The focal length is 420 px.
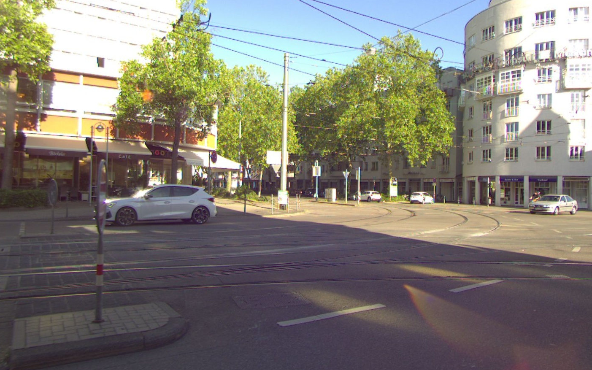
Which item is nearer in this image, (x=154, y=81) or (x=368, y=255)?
(x=368, y=255)

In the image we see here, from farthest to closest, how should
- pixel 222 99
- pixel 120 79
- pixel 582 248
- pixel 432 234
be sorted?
pixel 222 99 → pixel 120 79 → pixel 432 234 → pixel 582 248

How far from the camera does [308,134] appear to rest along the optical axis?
6995cm

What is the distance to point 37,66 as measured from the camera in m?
20.5

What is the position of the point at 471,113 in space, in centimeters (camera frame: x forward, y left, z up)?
(5375, -2210, 869)

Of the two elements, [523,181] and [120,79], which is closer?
[120,79]

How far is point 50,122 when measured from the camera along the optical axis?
2428 centimetres

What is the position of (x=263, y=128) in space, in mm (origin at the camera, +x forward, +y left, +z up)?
(36949, 2893, 4841)

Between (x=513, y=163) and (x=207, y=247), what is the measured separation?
47999mm

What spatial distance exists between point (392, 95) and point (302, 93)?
22.4 m

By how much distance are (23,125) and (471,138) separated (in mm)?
48778

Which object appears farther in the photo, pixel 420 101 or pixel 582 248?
pixel 420 101

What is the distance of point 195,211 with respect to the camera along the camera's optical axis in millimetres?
15204

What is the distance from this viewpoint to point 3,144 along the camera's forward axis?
19.8 metres

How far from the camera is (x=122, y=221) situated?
567 inches

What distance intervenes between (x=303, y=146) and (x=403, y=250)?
2317 inches

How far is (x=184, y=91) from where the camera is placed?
22891 mm

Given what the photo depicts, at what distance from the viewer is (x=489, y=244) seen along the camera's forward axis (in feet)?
36.9

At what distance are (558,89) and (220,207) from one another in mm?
45284

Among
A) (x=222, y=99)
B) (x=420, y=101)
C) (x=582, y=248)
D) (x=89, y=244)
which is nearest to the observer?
(x=89, y=244)

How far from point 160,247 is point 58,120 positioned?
20.4 metres

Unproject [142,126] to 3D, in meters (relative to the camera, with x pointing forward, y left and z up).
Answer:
(27.20, 10.29, 3.75)

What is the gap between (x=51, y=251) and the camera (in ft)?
25.2
